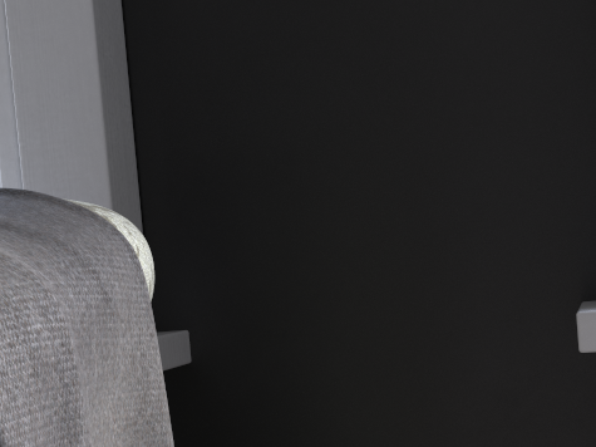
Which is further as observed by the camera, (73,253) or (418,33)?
(418,33)

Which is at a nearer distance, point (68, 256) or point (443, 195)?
point (68, 256)

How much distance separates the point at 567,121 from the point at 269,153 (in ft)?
1.91

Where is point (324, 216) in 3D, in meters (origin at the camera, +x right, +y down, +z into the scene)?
(0.05, -0.01, 2.18)

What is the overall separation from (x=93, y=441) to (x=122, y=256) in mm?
223

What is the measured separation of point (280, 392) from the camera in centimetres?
220

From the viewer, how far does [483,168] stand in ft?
6.88

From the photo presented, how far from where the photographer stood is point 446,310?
2.11 m

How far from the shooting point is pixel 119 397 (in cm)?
115

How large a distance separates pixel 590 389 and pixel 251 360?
2.19 ft

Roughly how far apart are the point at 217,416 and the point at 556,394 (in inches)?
26.7

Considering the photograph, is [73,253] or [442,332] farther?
[442,332]

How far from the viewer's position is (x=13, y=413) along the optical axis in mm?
904

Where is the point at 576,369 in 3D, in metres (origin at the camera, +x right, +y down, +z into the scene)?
(0.52, 0.27, 2.04)

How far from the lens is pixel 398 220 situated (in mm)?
2141

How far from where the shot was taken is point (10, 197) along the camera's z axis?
1237mm

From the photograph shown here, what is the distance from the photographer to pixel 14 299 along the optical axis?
97 cm

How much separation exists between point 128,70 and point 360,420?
2.75ft

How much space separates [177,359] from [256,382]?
162 mm

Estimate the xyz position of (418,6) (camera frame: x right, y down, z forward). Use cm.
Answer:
(23, -41, 214)

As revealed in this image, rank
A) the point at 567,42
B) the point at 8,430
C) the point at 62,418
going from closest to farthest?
the point at 8,430 → the point at 62,418 → the point at 567,42

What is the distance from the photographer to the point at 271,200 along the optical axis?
7.26 ft

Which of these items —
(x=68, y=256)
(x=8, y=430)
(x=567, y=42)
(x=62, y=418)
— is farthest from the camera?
(x=567, y=42)
